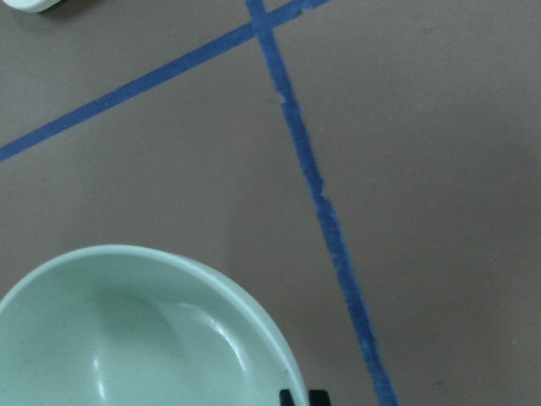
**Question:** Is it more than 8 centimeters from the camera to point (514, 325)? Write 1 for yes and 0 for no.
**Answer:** 1

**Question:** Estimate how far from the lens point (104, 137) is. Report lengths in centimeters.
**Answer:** about 25.7 centimeters

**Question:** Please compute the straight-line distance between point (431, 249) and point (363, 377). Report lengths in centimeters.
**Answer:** about 7.6 centimeters

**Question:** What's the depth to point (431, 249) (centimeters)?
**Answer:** about 19.6 centimeters

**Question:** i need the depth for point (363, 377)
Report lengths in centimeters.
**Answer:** about 20.5 centimeters

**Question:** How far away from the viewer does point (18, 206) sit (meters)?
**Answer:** about 0.279 meters

